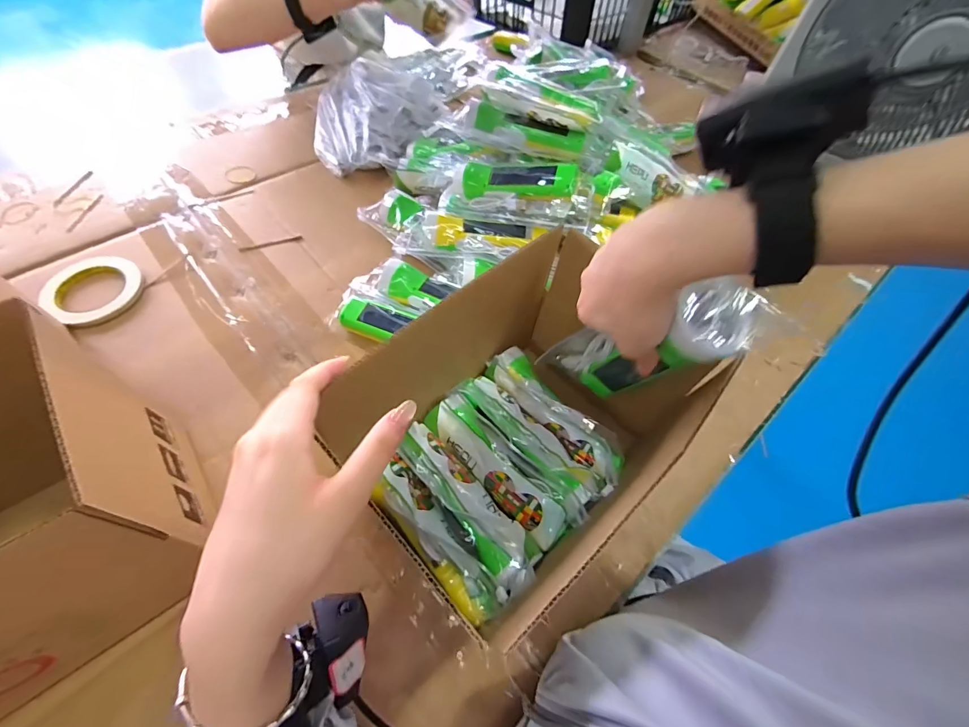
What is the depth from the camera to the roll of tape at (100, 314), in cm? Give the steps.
Edge pixels: (42, 309), (140, 269)
Physical span across the line of sight: about 13.7 cm
Span in the image = sqrt((140 - 42)^2 + (309 - 269)^2) = 106 px
Focal length: about 420 px
Depth = focal length * physical span / span in the image = 420 * 13.7 / 106 = 54.3 cm
